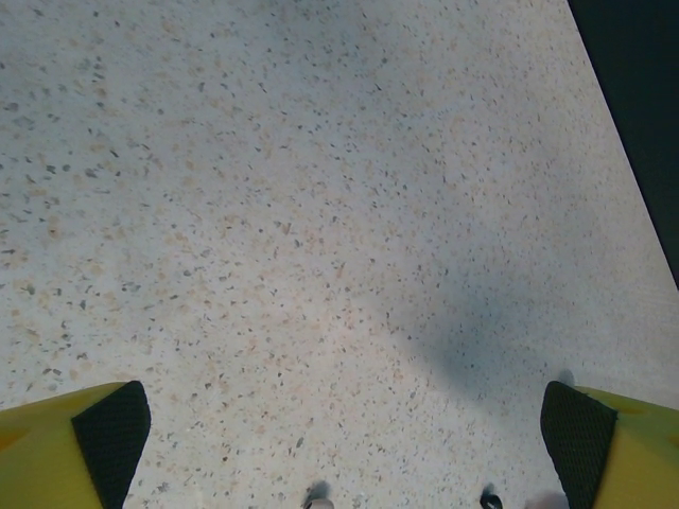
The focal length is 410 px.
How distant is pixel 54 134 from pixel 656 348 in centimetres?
68.2

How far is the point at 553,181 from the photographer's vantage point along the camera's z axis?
1.166ft

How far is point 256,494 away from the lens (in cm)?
20.5

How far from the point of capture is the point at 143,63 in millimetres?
162

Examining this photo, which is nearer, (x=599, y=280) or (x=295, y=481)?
(x=295, y=481)

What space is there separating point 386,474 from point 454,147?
0.216 meters

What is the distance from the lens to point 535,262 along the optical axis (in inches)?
13.66

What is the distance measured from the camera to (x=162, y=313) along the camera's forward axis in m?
0.173

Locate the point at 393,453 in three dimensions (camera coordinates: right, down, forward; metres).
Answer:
(0.034, 0.127, 0.262)

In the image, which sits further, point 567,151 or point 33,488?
point 567,151

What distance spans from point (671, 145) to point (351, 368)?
0.412 m

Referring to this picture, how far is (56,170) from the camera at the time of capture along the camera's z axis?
0.485 ft

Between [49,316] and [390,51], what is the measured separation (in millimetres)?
214

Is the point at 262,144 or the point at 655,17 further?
the point at 655,17

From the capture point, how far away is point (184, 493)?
0.184m

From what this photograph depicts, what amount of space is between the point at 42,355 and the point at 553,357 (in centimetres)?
38.6

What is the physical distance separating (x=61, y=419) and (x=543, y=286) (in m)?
0.366

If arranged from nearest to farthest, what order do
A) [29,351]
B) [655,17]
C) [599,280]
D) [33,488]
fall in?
[33,488]
[29,351]
[655,17]
[599,280]

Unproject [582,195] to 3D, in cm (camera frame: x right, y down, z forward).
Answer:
(23.2, -5.6, 39.1)

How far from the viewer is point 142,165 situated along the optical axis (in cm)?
16.5

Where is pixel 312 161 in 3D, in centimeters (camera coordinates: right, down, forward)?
(-1.4, -4.7, 21.1)

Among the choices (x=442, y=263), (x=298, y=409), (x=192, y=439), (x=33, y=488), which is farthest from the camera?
(x=442, y=263)

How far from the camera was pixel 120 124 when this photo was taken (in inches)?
6.26
